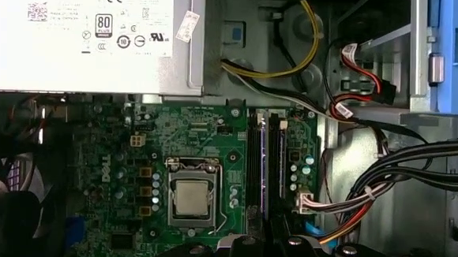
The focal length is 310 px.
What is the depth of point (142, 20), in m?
0.158
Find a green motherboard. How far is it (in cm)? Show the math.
Location: (158, 172)
Endpoints: (80, 192), (243, 192)
Size in pixels = 243 − 80 = 163 px
Actual size ≈ 15.5 cm
Depth = focal length × actual size / size in pixels = 310 × 15.5 / 163 = 29.5 cm
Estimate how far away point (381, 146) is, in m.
0.265
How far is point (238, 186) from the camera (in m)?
0.299
